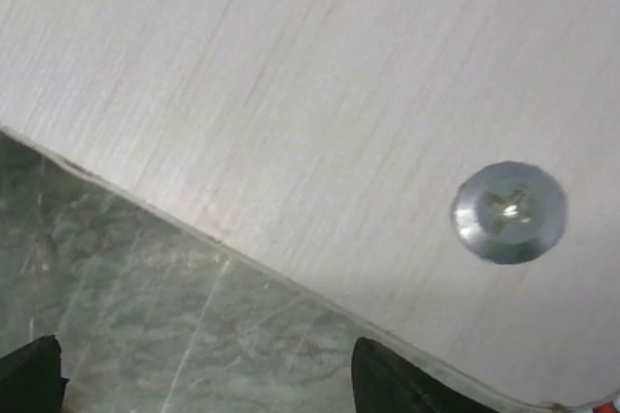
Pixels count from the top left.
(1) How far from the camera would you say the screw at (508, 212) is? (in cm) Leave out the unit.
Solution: 6.6
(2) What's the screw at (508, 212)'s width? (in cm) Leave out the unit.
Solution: 1.2
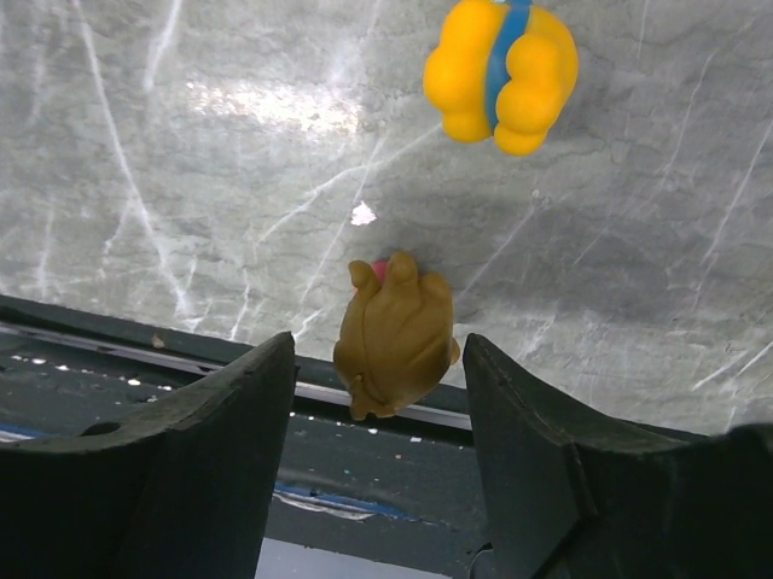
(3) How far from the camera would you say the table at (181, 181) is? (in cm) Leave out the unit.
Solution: 17.1
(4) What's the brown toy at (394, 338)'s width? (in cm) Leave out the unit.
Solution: 3.7
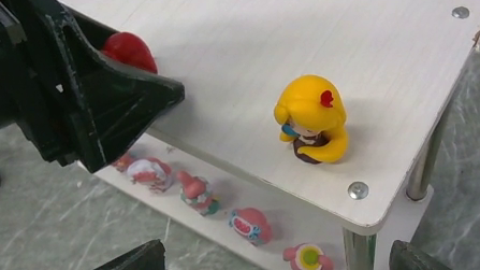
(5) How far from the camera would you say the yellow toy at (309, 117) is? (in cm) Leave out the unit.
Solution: 21.6
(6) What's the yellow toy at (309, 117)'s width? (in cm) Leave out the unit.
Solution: 3.8
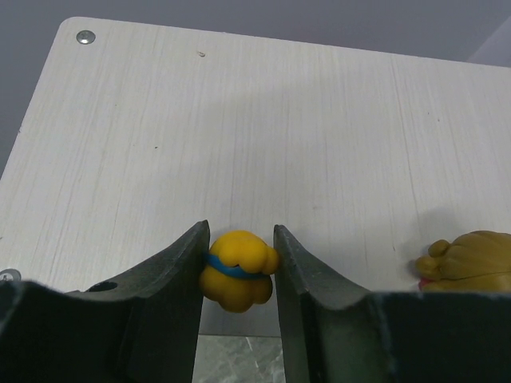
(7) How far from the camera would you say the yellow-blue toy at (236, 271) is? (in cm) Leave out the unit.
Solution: 12.0
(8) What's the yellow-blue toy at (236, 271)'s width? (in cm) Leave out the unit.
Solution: 2.7
